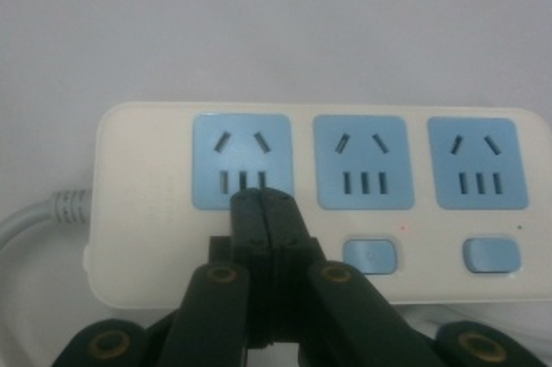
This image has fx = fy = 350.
For a two-finger grasp, how wide is the blue switch located at (491, 254)? Answer: Approx. 1.1 centimetres
Guess how far the blue switch located at (491, 254) is from the lens. Answer: Approx. 11.8 centimetres
